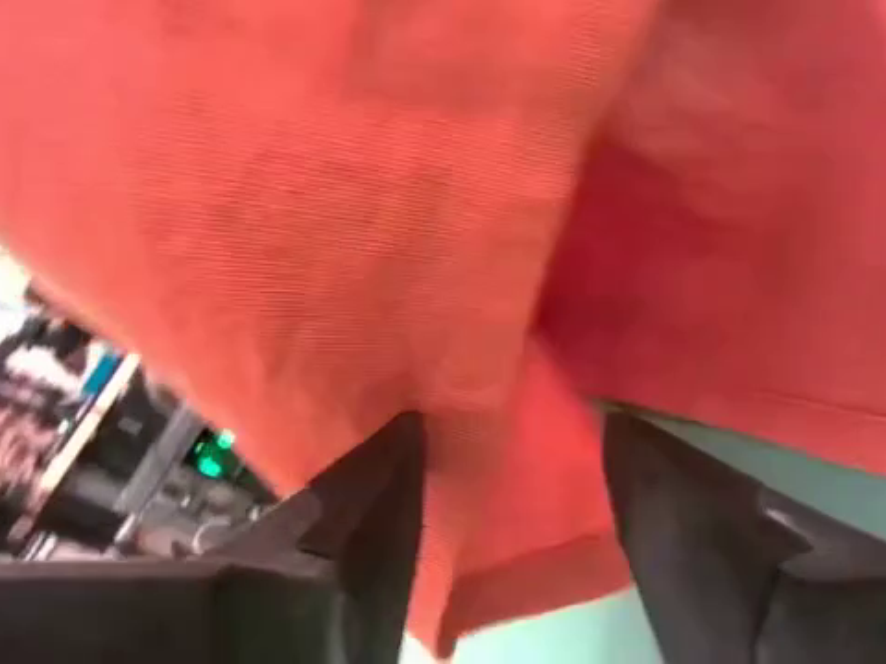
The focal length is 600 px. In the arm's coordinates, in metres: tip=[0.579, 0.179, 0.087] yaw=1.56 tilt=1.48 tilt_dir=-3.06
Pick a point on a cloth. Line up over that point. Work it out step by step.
Cloth: pixel (298, 185)
Going straight down, the gripper lands at: (512, 439)
Offset right in the image ~ 0.007 m, after correcting for the viewing angle (in raw pixels, the point is left of the landing spot)
Offset up in the image ~ 0.010 m
Image right, in the arm's axes = (cos(yaw), sin(yaw)) = (cos(1.56), sin(1.56)) = (0.011, 1.000)
Image up, in the arm's axes = (-sin(yaw), cos(yaw)) = (-1.000, 0.011)
Move = offset right * image right + offset up * image up = 0.007 * (0.011, 1.000) + 0.010 * (-1.000, 0.011) = (-0.010, 0.007) m
Goal = tip + move = (0.579, 0.179) + (-0.010, 0.007) = (0.569, 0.186) m
Distance to move = sqrt((-0.010)**2 + 0.007**2) = 0.012 m
Lined up before moving (within 0.02 m)? 0.012 < 0.02, so yes
